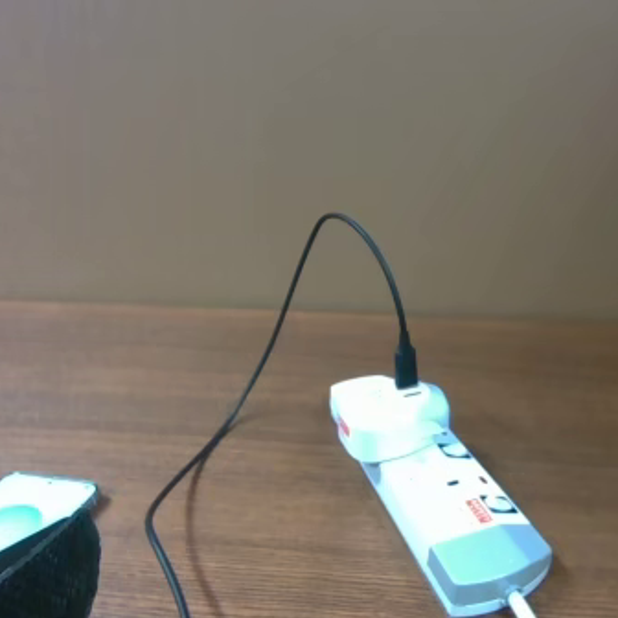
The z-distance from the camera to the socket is 14 inches.
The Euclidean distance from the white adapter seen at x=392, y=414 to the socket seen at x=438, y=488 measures 2 inches.
